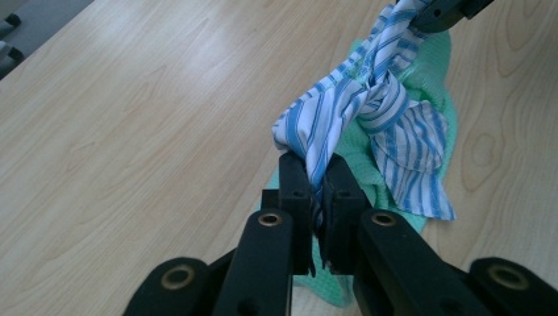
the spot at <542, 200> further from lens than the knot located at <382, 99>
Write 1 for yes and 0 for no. 1
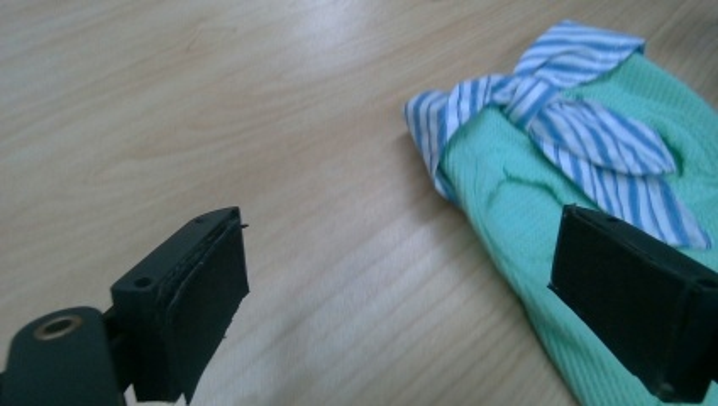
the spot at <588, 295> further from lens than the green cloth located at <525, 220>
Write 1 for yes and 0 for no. 0
